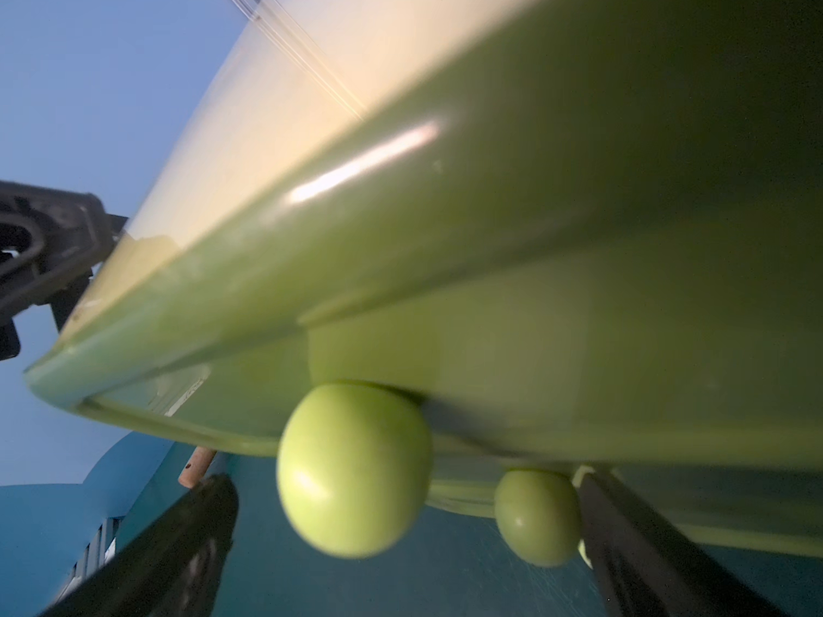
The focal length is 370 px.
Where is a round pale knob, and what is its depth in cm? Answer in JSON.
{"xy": [355, 452], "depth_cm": 5.1}
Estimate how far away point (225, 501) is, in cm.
9.4
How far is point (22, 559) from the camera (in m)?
0.53
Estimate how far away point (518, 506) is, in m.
0.10
